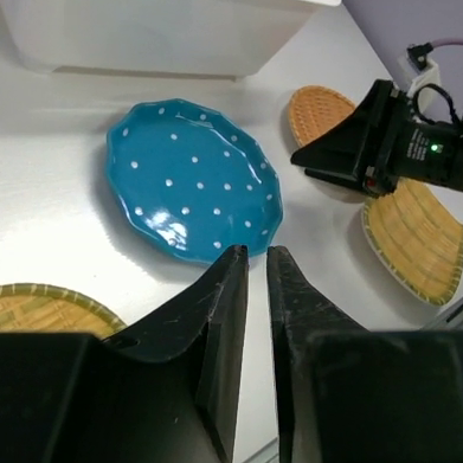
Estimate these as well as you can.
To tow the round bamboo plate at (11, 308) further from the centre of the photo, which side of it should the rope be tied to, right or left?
left
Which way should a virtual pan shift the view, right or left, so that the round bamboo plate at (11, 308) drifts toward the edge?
right
